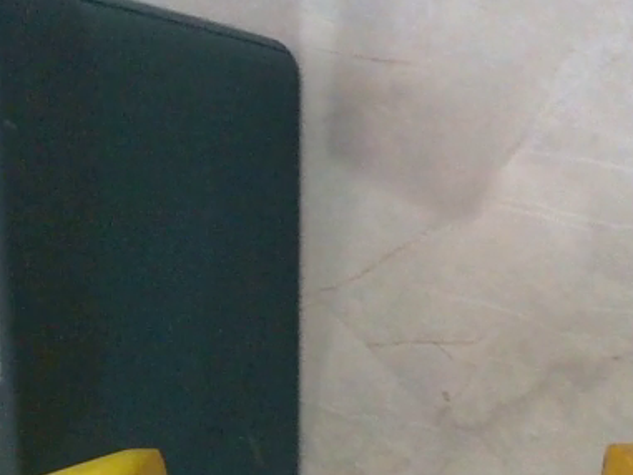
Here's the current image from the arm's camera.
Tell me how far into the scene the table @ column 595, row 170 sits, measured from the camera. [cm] 12cm
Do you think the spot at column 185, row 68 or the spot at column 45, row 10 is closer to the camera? the spot at column 45, row 10
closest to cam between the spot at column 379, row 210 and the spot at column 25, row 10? the spot at column 25, row 10
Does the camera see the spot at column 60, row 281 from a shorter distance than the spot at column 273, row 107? yep
